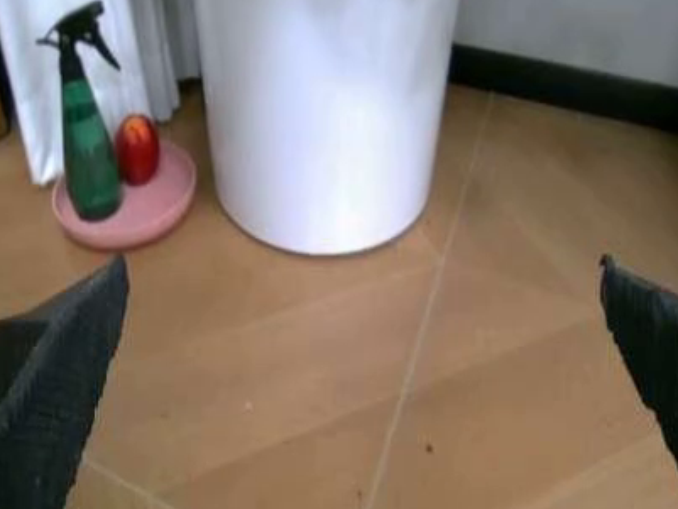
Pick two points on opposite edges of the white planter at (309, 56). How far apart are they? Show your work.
Physical size ≈ 32.0 cm
Edges: (202, 56), (447, 56)
Apparent size = 447 - 202 = 245 px
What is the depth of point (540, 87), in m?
1.025
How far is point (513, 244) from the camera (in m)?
0.776
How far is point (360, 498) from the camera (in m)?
0.538
